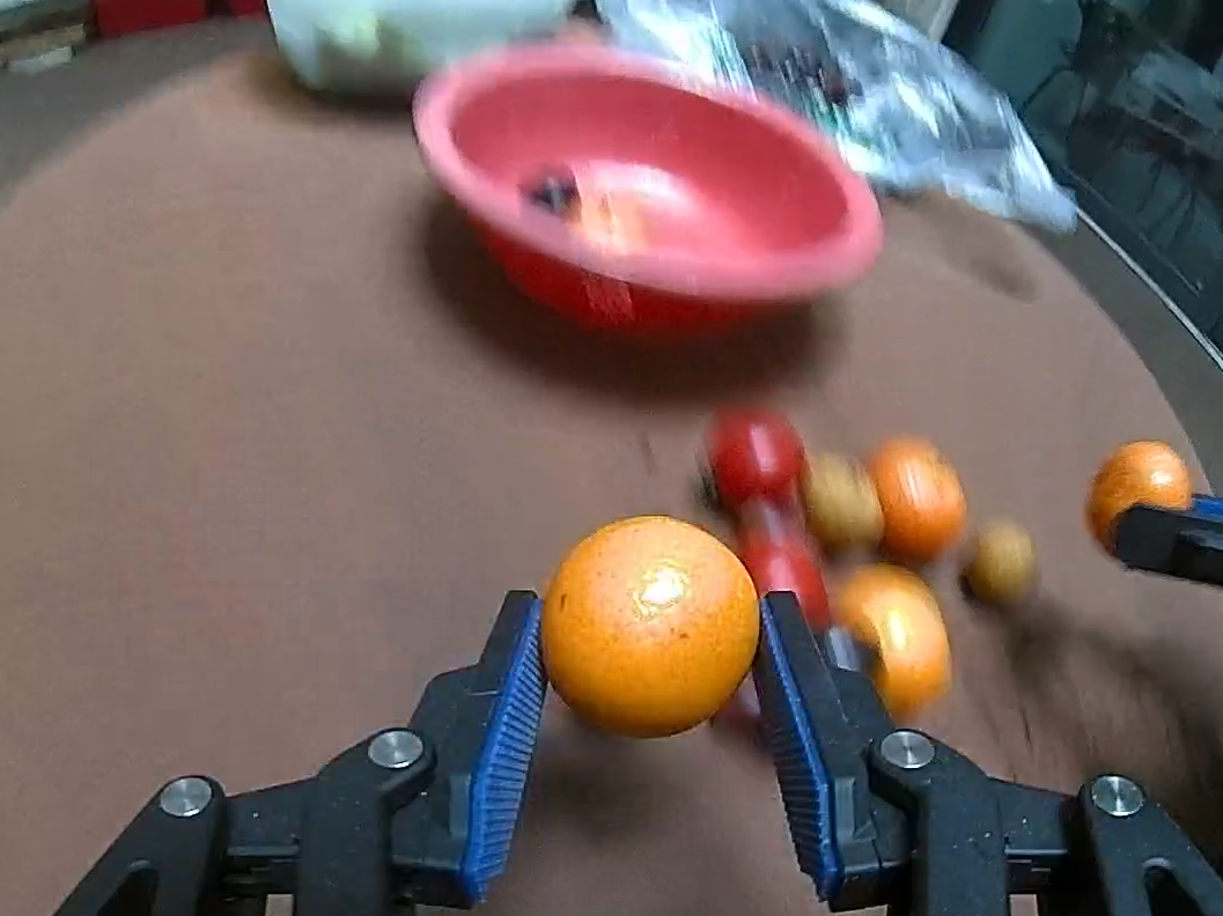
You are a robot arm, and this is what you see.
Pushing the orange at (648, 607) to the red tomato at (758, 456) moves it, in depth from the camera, farther
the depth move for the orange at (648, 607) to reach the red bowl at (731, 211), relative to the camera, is farther
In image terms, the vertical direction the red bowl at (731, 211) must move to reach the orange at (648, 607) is down.
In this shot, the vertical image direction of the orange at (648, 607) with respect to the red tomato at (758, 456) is down.
